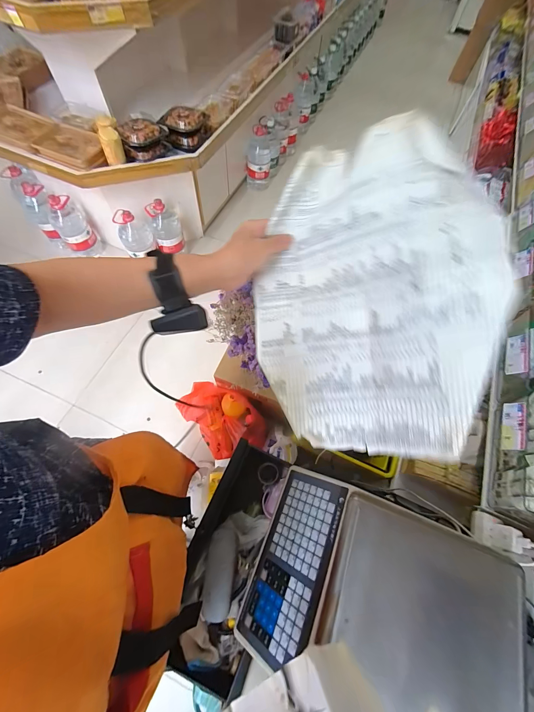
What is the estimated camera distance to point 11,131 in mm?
1186

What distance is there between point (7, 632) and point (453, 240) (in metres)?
0.457

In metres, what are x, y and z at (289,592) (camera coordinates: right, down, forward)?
(0.035, 0.368, 0.437)

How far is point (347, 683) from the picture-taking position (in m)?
0.275

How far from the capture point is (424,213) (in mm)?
307

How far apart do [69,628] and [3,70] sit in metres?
2.322

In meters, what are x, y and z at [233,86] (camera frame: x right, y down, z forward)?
(-0.164, -1.329, 1.383)

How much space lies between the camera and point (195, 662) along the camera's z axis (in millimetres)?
513

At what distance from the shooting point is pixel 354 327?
0.360 m

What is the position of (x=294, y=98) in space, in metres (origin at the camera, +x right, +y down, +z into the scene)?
(0.183, -1.709, 1.862)

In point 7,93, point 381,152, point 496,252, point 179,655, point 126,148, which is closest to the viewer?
point 496,252

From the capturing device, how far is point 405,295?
0.319m

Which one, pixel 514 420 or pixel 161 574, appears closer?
pixel 161 574

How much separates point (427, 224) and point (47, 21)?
1411mm

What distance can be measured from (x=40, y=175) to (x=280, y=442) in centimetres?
176.0

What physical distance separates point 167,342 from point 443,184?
1.152 m

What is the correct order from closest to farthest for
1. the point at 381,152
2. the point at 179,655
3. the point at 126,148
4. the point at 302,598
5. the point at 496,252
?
the point at 496,252 → the point at 381,152 → the point at 302,598 → the point at 179,655 → the point at 126,148

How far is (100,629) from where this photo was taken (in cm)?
22.7

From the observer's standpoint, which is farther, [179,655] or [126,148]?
[126,148]

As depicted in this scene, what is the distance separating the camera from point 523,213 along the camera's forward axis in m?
0.856

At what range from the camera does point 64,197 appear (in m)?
1.363

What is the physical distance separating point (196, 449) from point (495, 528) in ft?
3.341

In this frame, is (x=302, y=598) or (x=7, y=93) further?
(x=7, y=93)
